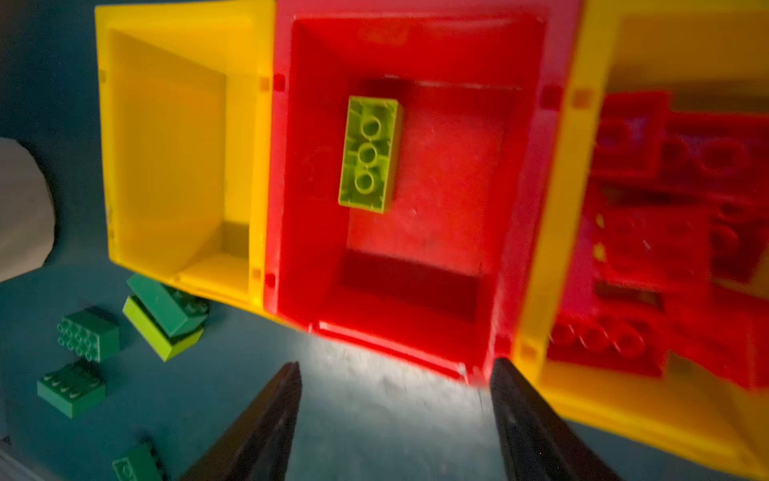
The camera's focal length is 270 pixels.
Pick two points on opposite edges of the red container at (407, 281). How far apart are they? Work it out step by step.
Actual span ≈ 11.7 cm
Edge pixels: (270, 180), (544, 192)
Span in pixels = √((544 − 270)² + (192 − 180)²) = 274 px
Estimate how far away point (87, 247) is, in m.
0.306
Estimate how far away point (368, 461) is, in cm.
23.3
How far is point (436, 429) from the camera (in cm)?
20.9
